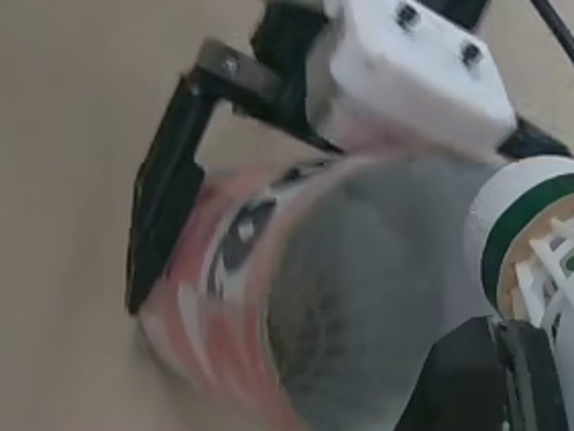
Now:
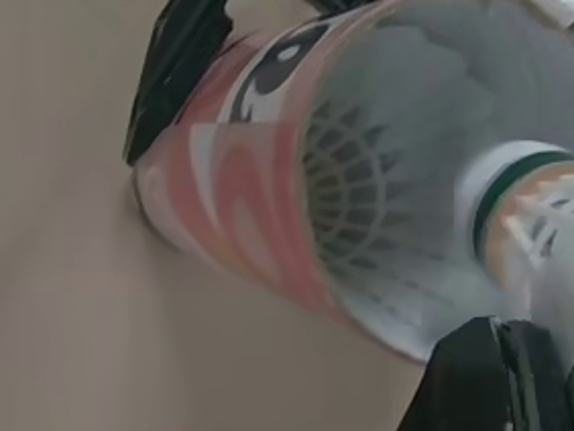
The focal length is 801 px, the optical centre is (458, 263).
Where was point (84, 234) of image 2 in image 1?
[100, 383]
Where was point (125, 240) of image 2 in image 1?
[138, 381]
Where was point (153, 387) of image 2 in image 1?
out of view
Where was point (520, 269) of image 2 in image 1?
hidden
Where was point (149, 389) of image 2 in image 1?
out of view
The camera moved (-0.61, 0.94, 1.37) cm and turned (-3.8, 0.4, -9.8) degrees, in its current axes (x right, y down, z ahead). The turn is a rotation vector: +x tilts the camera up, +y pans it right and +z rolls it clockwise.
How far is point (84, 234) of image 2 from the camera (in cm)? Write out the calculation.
Same point in image 1: (100, 383)
Lens distortion: small
With the camera's turn undone = (100, 383) rotated by (3.8, -0.4, 9.8) degrees = (84, 267)
Shift in y = 267 - 234 = 33 px
Pixels from centre = 267 - 263 = 4 px
Depth = (focal length × move down - pixels from centre × move ahead) / shift = (801 × 0.94 - 4 × 1.37) / 33 = (752.94 - 5.48) / 33 = 747.46 / 33 = 22.7 cm
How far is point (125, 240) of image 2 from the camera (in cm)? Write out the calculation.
Same point in image 1: (138, 381)
Lens distortion: small
With the camera's turn undone = (138, 381) rotated by (3.8, -0.4, 9.8) degrees = (122, 271)
Shift in y = 271 - 240 = 31 px
Pixels from centre = 271 - 263 = 8 px
Depth = (focal length × move down - pixels from centre × move ahead) / shift = (801 × 0.94 - 8 × 1.37) / 31 = (752.94 - 10.96) / 31 = 741.98 / 31 = 23.9 cm
